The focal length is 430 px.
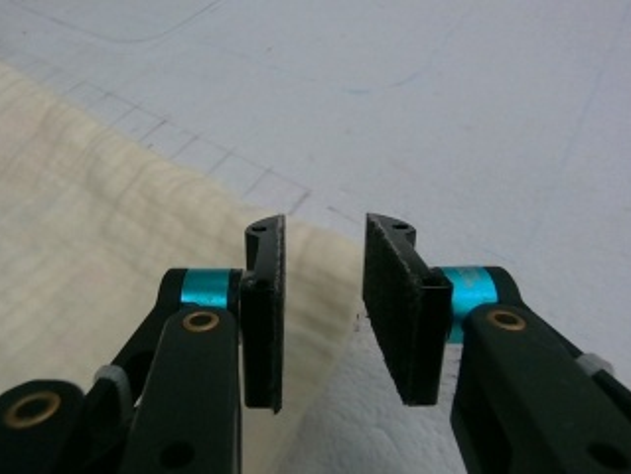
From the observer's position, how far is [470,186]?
6.56 inches

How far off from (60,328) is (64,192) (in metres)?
0.061

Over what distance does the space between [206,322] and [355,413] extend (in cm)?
6.6

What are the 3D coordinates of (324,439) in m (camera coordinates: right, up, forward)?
(0.002, -0.053, 0.113)

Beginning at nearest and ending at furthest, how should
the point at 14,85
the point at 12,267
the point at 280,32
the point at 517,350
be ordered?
the point at 517,350 → the point at 12,267 → the point at 14,85 → the point at 280,32

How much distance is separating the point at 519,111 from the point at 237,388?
185 mm

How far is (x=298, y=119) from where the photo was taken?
0.189m

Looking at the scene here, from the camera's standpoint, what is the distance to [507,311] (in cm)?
7.2

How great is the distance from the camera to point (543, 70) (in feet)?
0.691

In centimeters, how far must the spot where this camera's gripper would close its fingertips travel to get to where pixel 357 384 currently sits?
3.8

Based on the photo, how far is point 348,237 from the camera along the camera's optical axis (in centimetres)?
15.0

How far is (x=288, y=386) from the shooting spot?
0.121m

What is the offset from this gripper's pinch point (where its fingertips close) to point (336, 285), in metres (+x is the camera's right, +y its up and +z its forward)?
(0.007, -0.009, 0.024)

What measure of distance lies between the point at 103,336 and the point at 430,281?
4.06 inches

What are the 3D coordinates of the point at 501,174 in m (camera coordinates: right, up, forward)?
(0.071, 0.024, 0.170)

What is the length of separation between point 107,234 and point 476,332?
0.132 m

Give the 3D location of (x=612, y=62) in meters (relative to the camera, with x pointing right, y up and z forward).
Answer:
(0.140, 0.083, 0.214)

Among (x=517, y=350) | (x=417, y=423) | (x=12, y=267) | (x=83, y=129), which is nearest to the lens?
(x=517, y=350)

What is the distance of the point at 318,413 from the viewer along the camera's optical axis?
117 mm

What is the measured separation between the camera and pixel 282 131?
18.4 centimetres

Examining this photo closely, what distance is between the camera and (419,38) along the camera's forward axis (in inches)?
8.95

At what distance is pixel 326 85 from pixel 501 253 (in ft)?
0.363

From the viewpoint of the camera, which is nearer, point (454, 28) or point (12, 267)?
point (12, 267)

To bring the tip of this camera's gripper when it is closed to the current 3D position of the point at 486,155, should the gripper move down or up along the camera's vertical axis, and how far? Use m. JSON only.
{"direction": "up", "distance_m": 0.039}

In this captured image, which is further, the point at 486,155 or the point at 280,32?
the point at 280,32

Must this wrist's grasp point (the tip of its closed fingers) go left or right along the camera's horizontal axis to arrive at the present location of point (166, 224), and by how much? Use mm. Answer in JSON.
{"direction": "left", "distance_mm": 54}

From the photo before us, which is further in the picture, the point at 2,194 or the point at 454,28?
the point at 454,28
